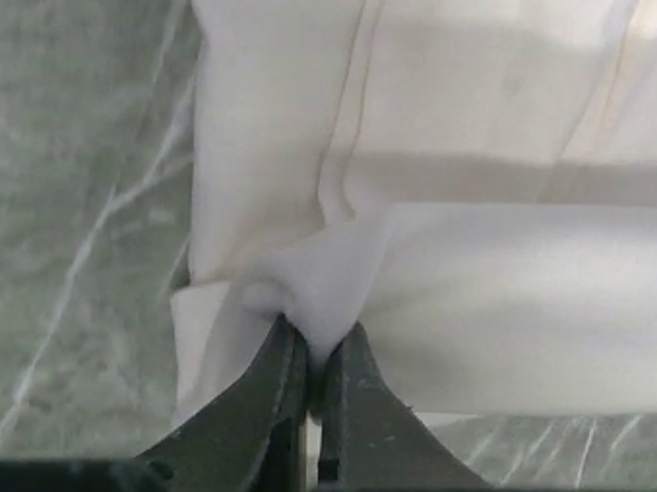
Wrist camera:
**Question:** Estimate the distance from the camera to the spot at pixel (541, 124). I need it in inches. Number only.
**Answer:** 11.6

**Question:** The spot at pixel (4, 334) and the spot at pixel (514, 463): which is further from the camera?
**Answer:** spot at pixel (514, 463)

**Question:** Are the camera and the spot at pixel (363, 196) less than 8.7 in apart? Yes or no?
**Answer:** no

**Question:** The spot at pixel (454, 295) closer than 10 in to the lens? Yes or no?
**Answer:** yes

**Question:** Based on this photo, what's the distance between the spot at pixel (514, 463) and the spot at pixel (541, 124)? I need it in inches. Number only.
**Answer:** 6.6

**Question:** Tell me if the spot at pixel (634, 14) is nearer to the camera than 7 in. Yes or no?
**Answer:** no

